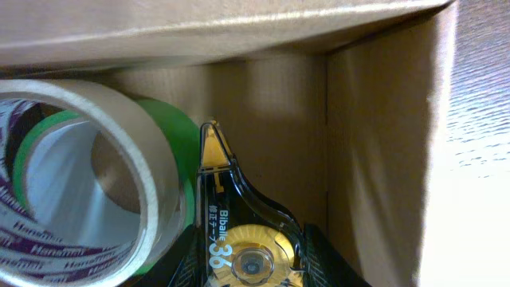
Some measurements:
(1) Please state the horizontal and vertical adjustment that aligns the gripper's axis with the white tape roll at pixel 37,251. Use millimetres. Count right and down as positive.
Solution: [-101, 25]
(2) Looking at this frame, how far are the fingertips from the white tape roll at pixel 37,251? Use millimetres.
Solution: 105
